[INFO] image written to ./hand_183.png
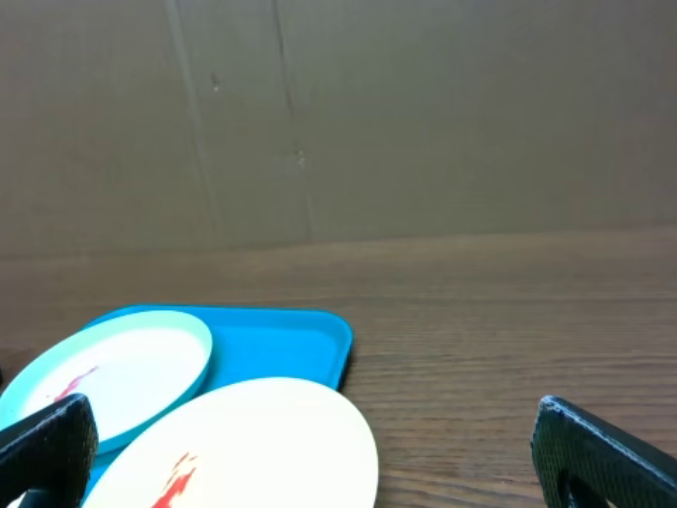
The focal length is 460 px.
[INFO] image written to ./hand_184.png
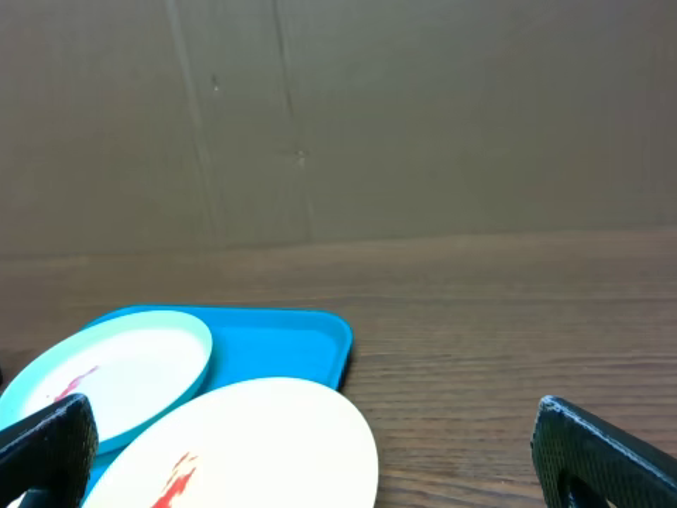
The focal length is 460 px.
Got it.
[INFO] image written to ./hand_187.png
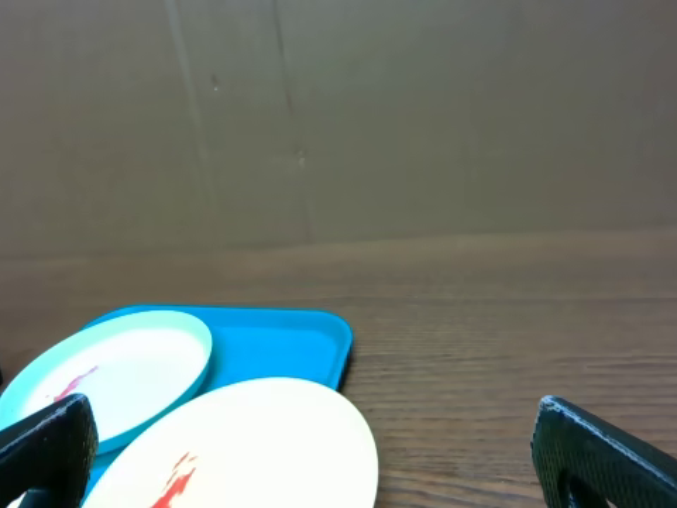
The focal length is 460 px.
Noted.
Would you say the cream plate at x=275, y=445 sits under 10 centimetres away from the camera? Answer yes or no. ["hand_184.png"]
No
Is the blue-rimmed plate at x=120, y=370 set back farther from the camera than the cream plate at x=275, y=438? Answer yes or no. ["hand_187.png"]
Yes
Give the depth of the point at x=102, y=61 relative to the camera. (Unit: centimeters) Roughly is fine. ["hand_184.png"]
Somewhere near 60 centimetres.
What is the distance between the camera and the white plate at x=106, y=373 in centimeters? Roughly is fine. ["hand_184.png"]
42 centimetres or so.
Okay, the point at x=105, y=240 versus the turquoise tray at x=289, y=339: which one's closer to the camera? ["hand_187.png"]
Should be the turquoise tray at x=289, y=339.
